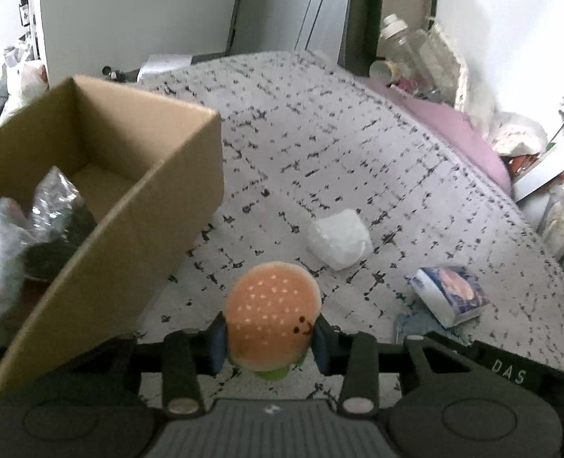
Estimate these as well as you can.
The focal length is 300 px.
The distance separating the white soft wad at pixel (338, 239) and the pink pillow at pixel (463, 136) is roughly 16 in.
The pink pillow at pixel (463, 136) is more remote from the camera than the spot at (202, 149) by 11 in.
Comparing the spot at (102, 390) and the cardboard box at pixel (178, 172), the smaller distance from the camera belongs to the spot at (102, 390).
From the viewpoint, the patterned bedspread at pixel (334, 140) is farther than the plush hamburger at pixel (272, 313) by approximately 8 in.
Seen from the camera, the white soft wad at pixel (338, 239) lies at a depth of 9 in.
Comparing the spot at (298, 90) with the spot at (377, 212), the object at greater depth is the spot at (298, 90).
